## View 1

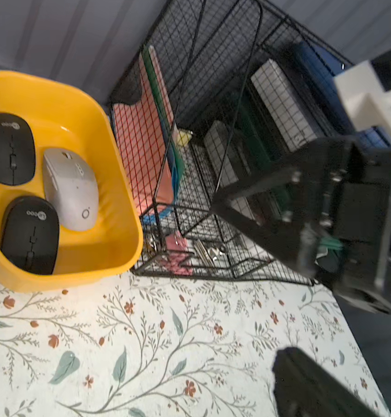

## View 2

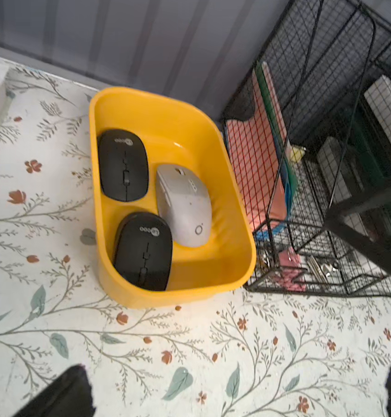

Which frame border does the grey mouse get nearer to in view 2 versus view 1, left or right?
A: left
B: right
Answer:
B
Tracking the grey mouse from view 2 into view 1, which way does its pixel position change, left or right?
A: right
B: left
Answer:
B
